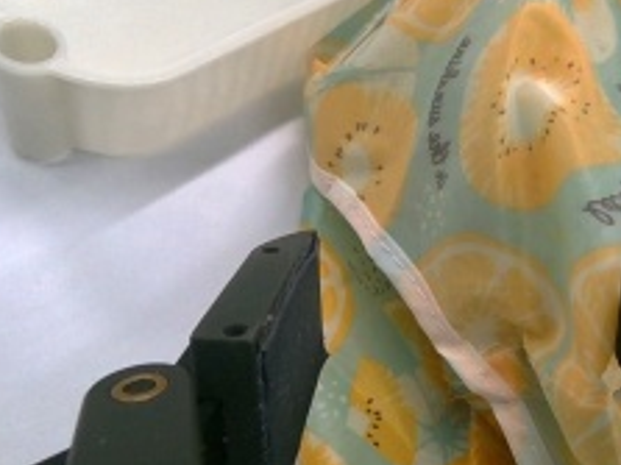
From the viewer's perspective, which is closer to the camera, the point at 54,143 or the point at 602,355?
the point at 602,355

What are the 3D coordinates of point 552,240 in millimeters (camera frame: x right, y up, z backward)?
(44, -1, -104)

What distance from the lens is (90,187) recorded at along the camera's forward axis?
0.599 feet

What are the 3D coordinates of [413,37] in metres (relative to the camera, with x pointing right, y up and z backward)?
(0.026, 0.048, -0.151)

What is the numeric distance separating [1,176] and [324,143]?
86 millimetres

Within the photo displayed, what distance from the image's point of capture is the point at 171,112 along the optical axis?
0.576 feet

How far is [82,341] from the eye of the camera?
0.161 meters

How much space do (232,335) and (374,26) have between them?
0.132 meters

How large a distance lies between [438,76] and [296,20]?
60mm

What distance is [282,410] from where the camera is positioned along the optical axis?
8.1 centimetres

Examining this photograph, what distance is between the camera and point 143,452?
60 mm

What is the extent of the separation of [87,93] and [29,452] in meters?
0.085

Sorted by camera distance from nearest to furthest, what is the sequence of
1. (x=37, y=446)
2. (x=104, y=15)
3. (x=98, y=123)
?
(x=37, y=446) < (x=98, y=123) < (x=104, y=15)

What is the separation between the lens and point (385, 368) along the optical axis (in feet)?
0.519

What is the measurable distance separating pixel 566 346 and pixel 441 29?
0.275ft

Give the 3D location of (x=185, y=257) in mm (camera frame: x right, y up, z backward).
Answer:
(-34, -7, -179)

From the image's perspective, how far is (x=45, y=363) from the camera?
0.157 metres

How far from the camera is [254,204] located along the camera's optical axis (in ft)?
0.632

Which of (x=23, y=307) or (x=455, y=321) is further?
(x=23, y=307)

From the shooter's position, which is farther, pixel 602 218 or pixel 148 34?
pixel 148 34

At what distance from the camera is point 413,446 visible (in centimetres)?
14.9

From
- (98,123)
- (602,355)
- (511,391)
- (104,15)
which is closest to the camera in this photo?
(602,355)

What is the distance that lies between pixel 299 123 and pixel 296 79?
0.59 inches
